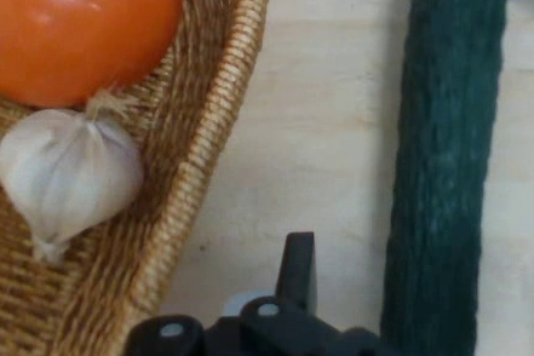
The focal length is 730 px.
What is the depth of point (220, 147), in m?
0.234
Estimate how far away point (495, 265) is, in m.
0.300
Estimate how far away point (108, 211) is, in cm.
26.0
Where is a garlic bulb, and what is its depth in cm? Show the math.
Position in the image: (68, 165)
Endpoints: (43, 110), (95, 224)
Apparent span = √((95 - 43)² + (224 - 110)²) = 125 px
True span ≈ 4.5 cm
Distance = focal length · true span / apparent span = 730 · 4.5 / 125 = 26.3 cm
